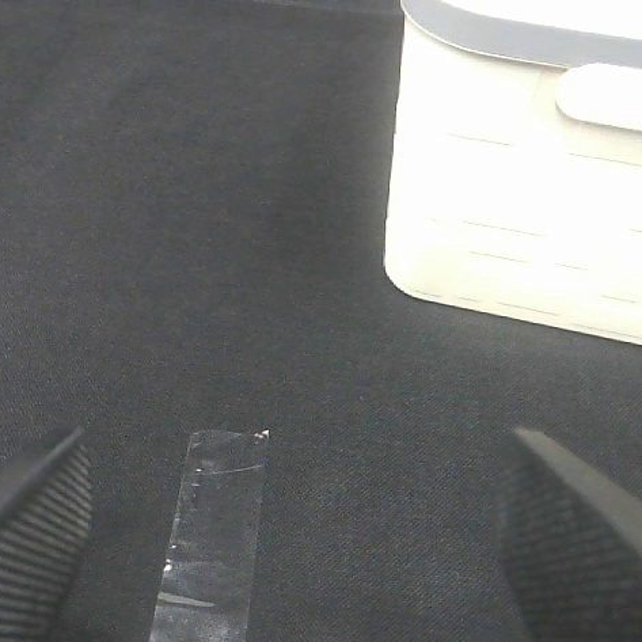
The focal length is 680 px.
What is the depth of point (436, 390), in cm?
40.8
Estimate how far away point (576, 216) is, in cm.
36.1
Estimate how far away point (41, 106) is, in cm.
56.9
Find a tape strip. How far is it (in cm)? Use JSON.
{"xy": [202, 604], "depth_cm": 32.6}
